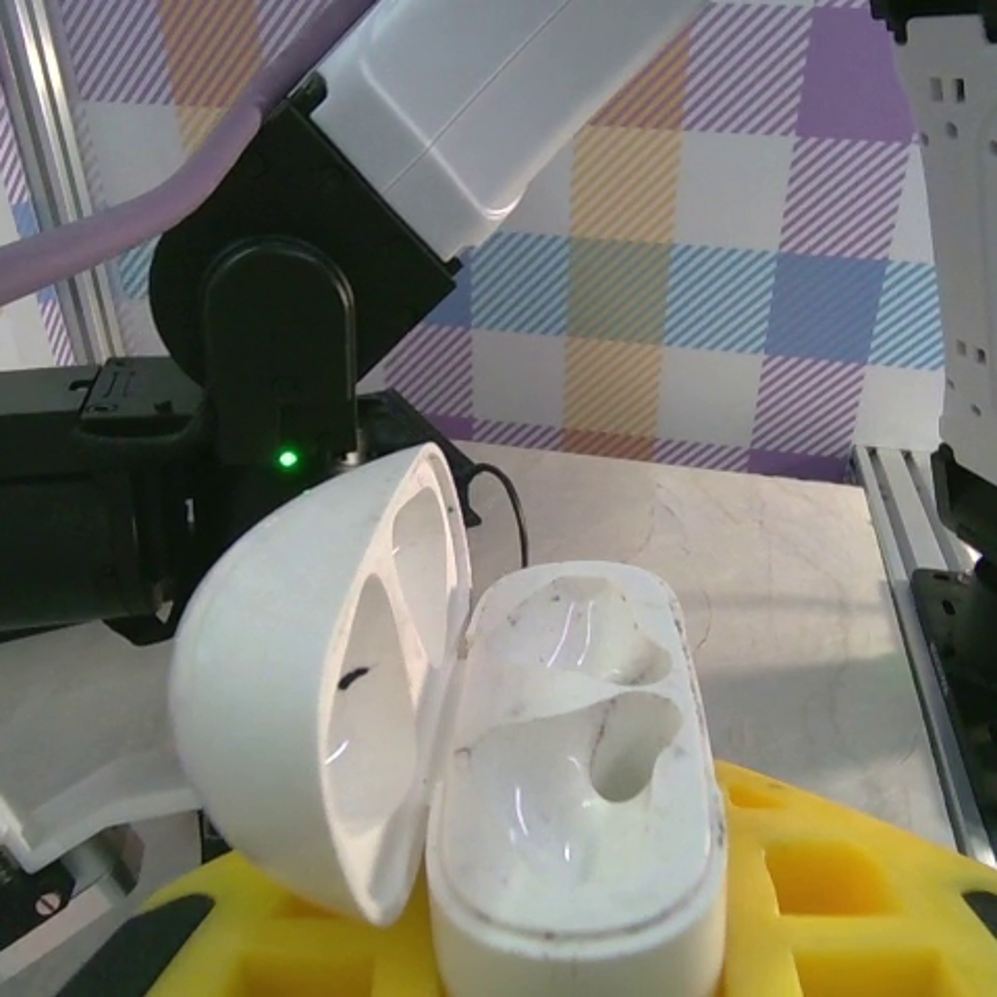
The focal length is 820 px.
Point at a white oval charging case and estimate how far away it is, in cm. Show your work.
Location: (574, 790)
Opposite edges: (204, 581), (724, 885)
Size in pixels = sqrt((724 - 204)**2 + (885 - 581)**2) = 602 px
True size ~ 4.2 cm
Distance = focal length * true size / size in pixels = 820 * 4.2 / 602 = 5.7 cm
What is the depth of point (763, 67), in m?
0.612
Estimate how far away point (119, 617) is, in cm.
23.3
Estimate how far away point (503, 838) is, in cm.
5.5
